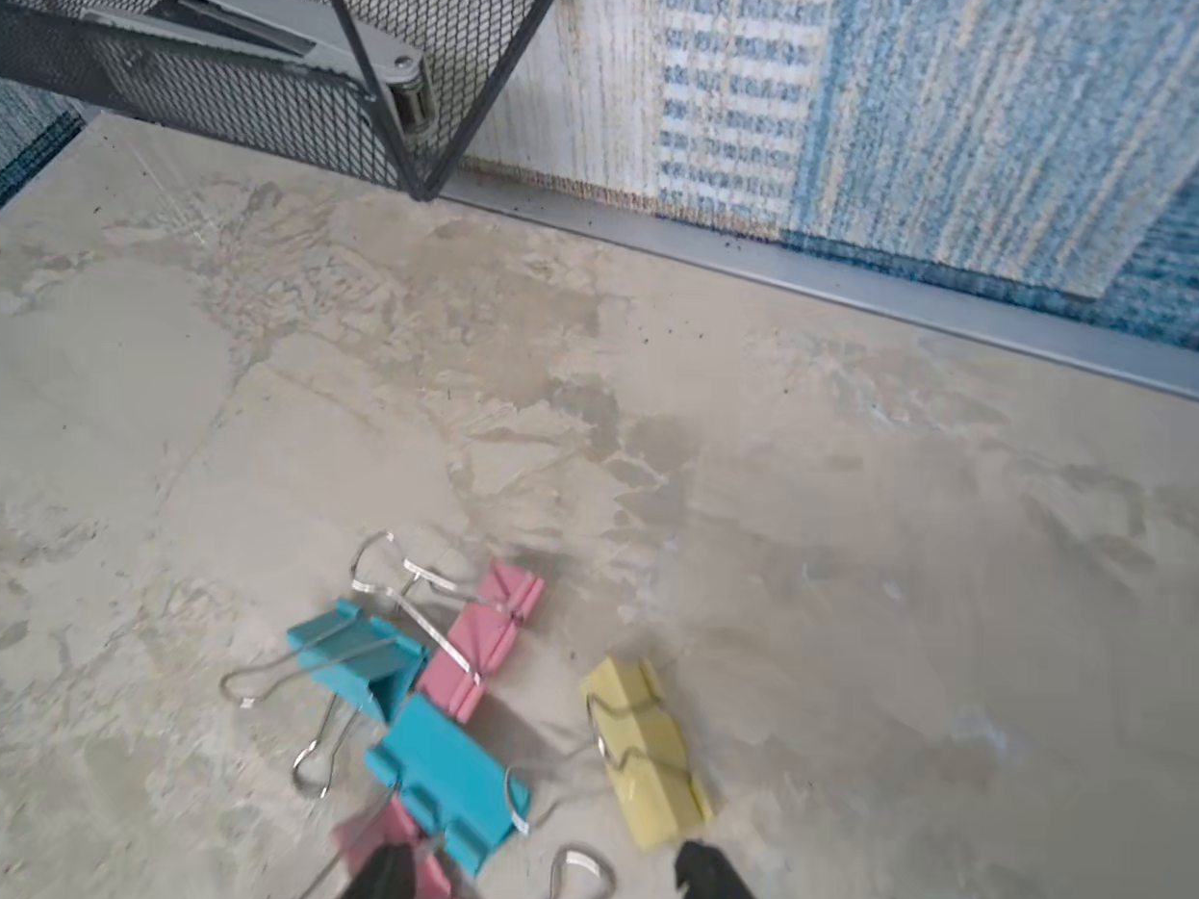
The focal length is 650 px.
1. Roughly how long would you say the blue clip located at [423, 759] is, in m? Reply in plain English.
About 0.051 m, I think.
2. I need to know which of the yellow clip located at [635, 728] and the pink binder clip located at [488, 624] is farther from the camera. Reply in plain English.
Farther: the pink binder clip
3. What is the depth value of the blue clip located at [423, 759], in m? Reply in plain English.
That's 0.211 m.
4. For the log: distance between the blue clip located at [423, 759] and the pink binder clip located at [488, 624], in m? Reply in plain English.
I get 0.046 m.
